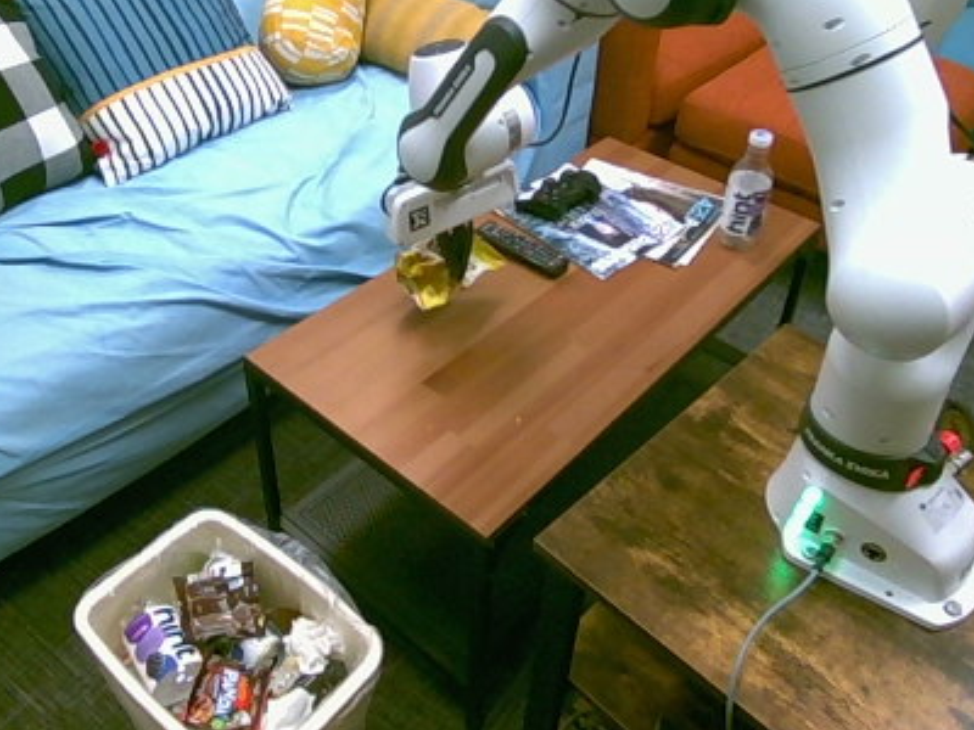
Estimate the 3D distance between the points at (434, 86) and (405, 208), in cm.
16.5
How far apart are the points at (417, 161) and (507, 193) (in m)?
0.265
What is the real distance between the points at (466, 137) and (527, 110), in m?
0.124
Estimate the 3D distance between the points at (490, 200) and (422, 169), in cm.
24.2
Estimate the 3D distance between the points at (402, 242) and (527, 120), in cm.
24.0
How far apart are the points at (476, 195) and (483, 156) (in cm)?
20.1
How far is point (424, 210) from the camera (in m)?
1.259
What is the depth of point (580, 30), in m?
0.949
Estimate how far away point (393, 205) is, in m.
1.234
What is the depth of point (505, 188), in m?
1.318
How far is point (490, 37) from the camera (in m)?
0.969
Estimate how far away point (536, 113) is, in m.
1.143
